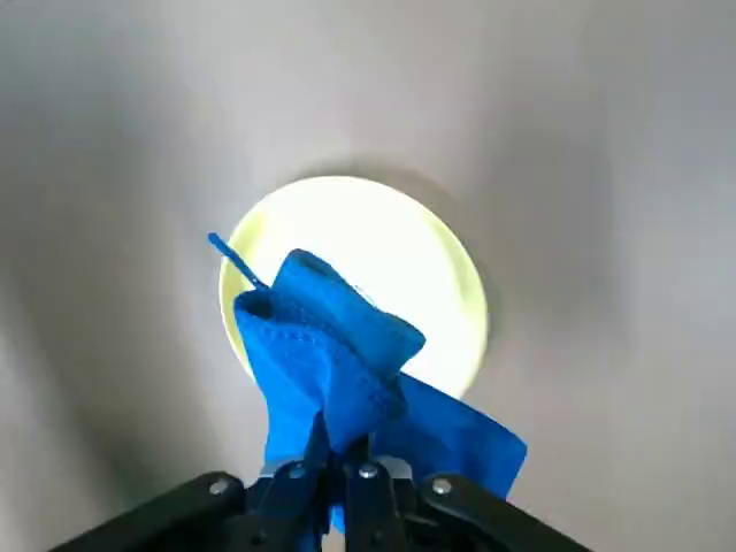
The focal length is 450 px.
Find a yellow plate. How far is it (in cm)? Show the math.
Location: (386, 244)
Endpoints: (268, 195), (487, 335)
Span in pixels = sqrt((487 - 268)^2 + (335 - 195)^2) = 260 px
Real span: about 16.9 cm
Depth = focal length * real span / span in pixels = 450 * 16.9 / 260 = 29.2 cm
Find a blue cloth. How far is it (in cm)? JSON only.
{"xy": [326, 351], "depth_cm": 12.9}
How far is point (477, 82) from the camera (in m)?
0.248
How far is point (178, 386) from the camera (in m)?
0.370
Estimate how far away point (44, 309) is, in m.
0.378
